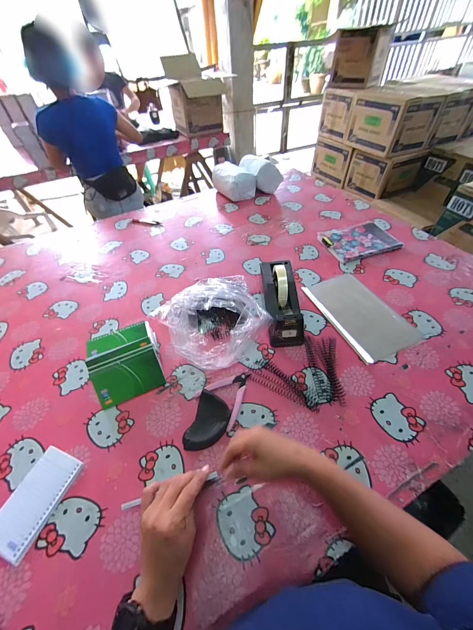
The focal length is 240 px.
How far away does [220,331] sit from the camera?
589 mm

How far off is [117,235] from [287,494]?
3.160 feet

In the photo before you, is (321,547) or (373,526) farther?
(321,547)

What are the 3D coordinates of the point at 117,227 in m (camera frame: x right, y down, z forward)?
(-0.475, -0.349, 0.964)

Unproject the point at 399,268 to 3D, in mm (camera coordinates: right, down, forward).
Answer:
(475, -136, 707)

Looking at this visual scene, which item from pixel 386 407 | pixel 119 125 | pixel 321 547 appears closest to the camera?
pixel 321 547

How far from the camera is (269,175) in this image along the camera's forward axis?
100.6cm

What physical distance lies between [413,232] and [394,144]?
114.2 centimetres

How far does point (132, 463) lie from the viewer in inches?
16.67

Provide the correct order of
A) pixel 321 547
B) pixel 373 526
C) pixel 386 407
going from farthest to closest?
1. pixel 386 407
2. pixel 321 547
3. pixel 373 526

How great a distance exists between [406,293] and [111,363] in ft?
2.412

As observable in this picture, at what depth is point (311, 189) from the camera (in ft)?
3.551

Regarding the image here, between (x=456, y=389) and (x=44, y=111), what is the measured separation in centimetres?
185.8

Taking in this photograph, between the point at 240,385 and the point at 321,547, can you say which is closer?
the point at 321,547

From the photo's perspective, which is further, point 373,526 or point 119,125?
point 119,125

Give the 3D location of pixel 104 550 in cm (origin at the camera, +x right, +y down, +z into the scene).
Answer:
(-19.4, 34.7, 35.6)

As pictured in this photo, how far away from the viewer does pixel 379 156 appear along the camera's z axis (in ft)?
5.376

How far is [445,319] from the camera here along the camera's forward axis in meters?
0.591

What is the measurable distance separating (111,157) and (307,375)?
1.577m

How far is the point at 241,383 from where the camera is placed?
1.651 ft

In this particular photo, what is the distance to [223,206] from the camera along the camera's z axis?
102.3 centimetres

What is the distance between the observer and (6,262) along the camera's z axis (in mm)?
855

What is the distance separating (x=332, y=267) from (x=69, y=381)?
0.743 metres
